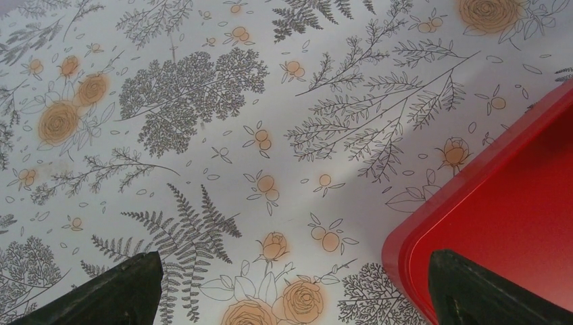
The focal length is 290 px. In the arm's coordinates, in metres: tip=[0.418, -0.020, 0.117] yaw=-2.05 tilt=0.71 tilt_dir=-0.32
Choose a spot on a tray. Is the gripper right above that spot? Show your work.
Tray: pixel (496, 217)
Spot straight below the gripper: (316, 254)
Gap right in the picture ≈ 0.114 m
Gap up in the picture ≈ 0.021 m
Picture right, in the arm's axes = (cos(yaw), sin(yaw)) = (cos(-2.05), sin(-2.05)) = (-0.461, -0.887)
Picture up, in the arm's axes = (-sin(yaw), cos(yaw)) = (0.887, -0.461)
Move = gap right × picture right + gap up × picture up = 0.114 × (-0.461, -0.887) + 0.021 × (0.887, -0.461) = (-0.034, -0.111) m
New position = tip + move = (0.418, -0.020) + (-0.034, -0.111) = (0.384, -0.131) m
Length of the move = √((-0.034)² + (-0.111)²) = 0.116 m
Lined up (within 0.02 m)? 0.116 ≥ 0.02, so no
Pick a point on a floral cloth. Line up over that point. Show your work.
Floral cloth: pixel (233, 132)
Spot straight below the gripper: (316, 254)
Gap right in the picture ≈ -0.061 m
Gap up in the picture ≈ 0.091 m
Picture right, in the arm's axes = (cos(yaw), sin(yaw)) = (cos(-2.05), sin(-2.05)) = (-0.461, -0.887)
Picture up, in the arm's axes = (-sin(yaw), cos(yaw)) = (0.887, -0.461)
Move = gap right × picture right + gap up × picture up = -0.061 × (-0.461, -0.887) + 0.091 × (0.887, -0.461) = (0.109, 0.012) m
New position = tip + move = (0.418, -0.020) + (0.109, 0.012) = (0.527, -0.008) m
Length of the move = √(0.109² + 0.012²) = 0.110 m
Lined up before moving (within 0.02 m)? 0.110 ≥ 0.02, so no
